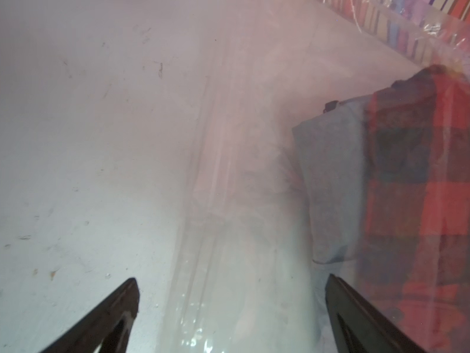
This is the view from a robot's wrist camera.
In this image, how far are the gripper's fingertips from the grey cloth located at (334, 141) (mm)? Return JSON.
=> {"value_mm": 138}
